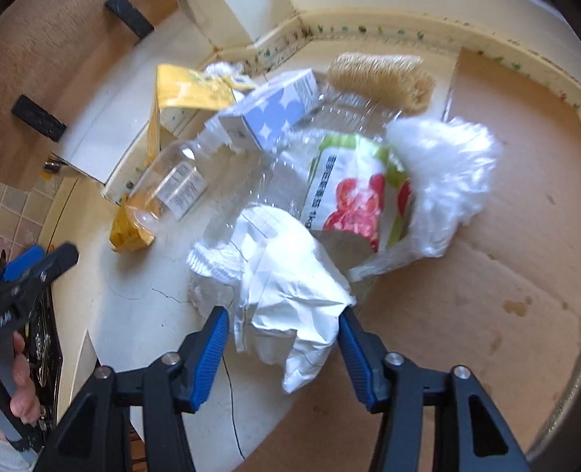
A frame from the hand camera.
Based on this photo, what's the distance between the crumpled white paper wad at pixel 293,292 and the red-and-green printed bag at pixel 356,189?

0.059 m

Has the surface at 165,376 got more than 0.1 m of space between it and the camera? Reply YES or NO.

NO

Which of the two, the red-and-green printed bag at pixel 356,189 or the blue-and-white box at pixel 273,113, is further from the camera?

the blue-and-white box

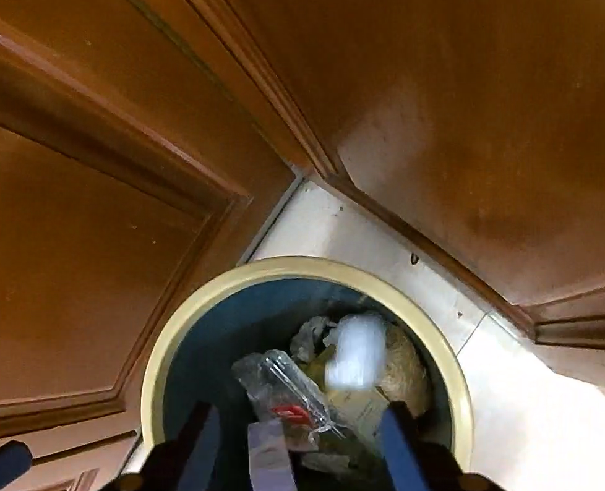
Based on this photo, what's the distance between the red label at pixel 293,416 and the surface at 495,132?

0.302 m

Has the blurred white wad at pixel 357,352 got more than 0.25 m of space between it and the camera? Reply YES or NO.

YES

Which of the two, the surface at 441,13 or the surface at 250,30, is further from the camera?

the surface at 250,30

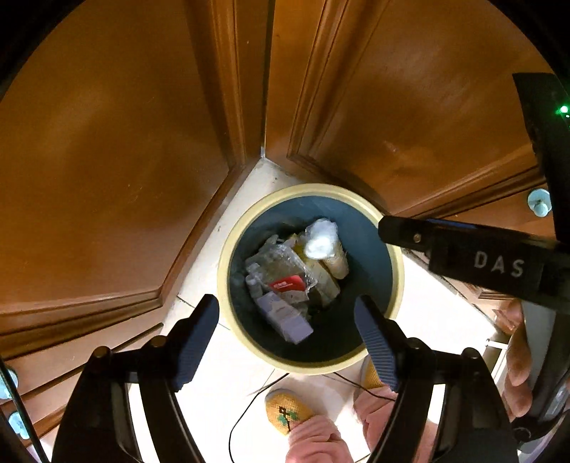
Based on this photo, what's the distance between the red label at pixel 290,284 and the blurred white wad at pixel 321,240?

0.088 m

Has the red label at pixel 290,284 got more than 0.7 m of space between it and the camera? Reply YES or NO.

NO

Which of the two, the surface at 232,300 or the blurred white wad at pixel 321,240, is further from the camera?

the blurred white wad at pixel 321,240

